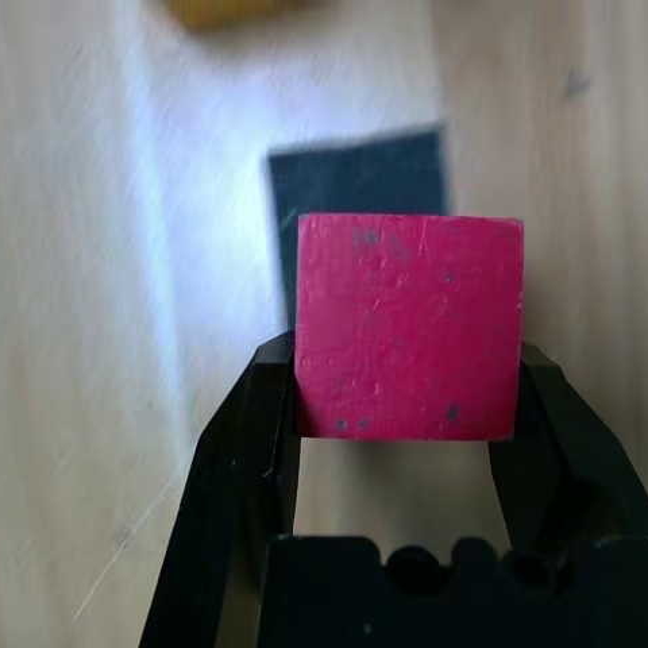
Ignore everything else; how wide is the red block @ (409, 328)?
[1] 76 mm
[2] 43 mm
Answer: [2]
